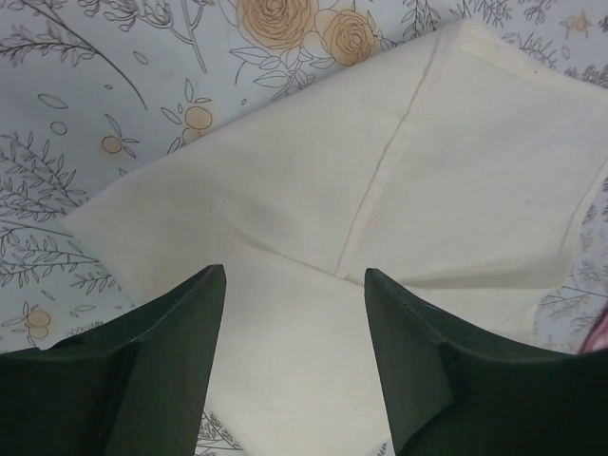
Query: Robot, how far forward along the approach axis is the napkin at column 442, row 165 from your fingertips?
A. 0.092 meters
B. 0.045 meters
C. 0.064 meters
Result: A.
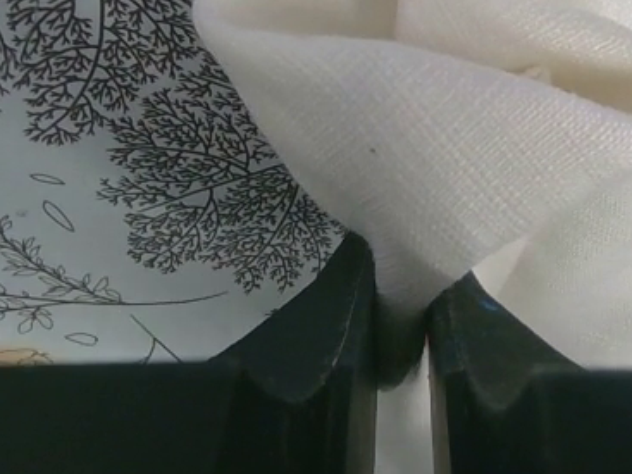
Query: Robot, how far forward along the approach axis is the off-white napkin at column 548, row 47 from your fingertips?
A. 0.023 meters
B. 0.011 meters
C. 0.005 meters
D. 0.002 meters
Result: A.
